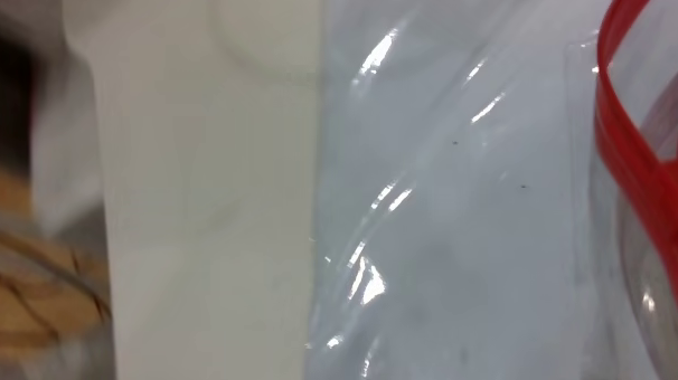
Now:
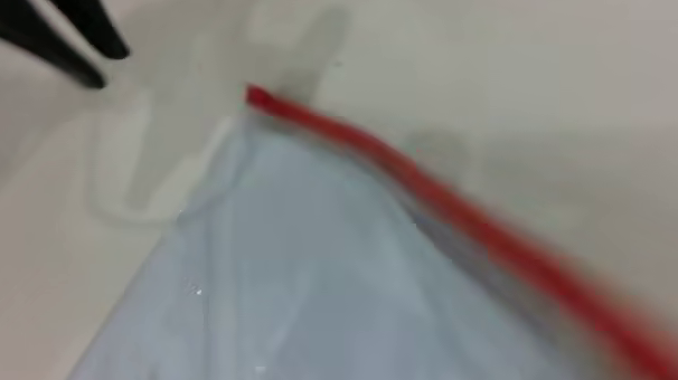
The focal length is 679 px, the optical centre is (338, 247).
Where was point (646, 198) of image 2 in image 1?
out of view
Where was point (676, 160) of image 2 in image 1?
out of view
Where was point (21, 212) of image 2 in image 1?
[196, 17]
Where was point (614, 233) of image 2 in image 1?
out of view
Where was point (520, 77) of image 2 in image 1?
out of view
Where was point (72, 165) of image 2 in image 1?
out of view
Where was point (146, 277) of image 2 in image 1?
[350, 126]
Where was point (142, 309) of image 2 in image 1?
[343, 165]
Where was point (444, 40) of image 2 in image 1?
out of view
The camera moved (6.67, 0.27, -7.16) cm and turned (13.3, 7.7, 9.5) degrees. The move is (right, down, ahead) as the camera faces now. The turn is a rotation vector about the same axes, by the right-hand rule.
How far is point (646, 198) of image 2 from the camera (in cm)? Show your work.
Same point in image 1: out of view, so can't triangulate
Depth ≈ 24.9 cm
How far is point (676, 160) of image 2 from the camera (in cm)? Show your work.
Same point in image 1: out of view, so can't triangulate
Depth ≈ 24.9 cm
